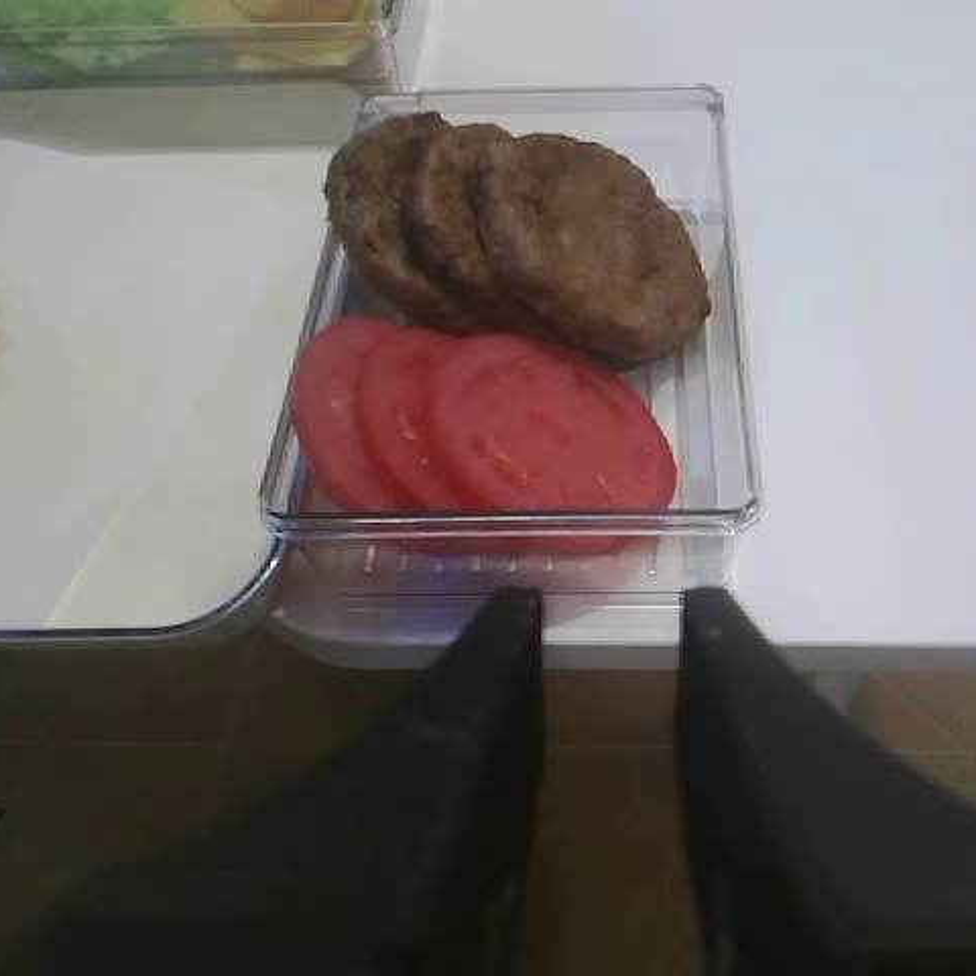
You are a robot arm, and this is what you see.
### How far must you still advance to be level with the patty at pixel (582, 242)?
0.219 m

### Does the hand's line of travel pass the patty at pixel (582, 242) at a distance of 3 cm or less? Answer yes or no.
yes

